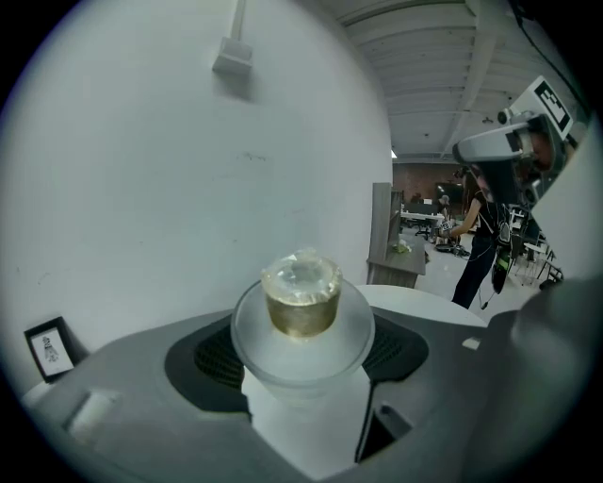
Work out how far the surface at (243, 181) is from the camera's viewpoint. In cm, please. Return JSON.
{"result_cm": 30.1}
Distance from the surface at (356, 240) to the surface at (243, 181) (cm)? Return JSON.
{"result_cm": 74.4}
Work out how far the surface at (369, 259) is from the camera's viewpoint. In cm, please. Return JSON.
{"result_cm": 109.8}
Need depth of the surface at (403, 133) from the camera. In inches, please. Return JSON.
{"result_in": 129.9}
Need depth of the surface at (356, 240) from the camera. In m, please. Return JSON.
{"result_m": 0.856}
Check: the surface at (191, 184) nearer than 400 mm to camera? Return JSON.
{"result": true}
